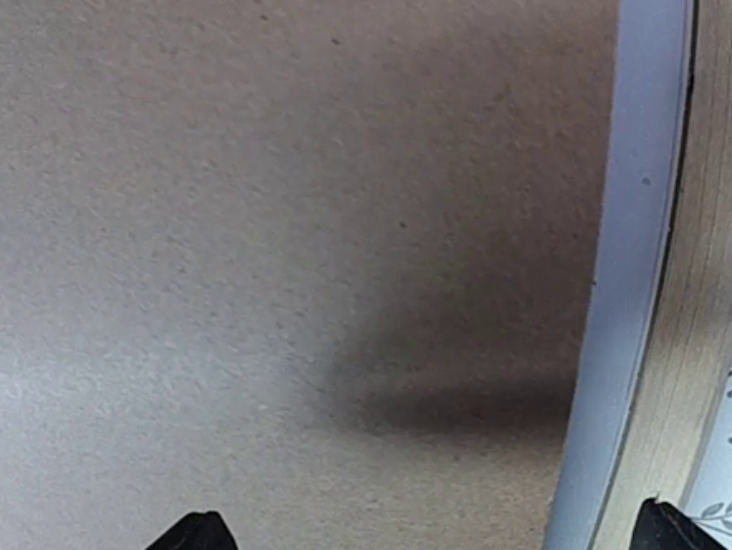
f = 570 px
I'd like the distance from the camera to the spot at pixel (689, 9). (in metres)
0.106 m
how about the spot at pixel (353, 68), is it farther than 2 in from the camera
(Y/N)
Y
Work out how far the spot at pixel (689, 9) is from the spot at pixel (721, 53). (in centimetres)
1.3 cm
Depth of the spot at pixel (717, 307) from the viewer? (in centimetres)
11.7 cm
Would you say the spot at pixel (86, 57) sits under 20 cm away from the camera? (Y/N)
Y
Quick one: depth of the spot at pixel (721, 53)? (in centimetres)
10.4 cm
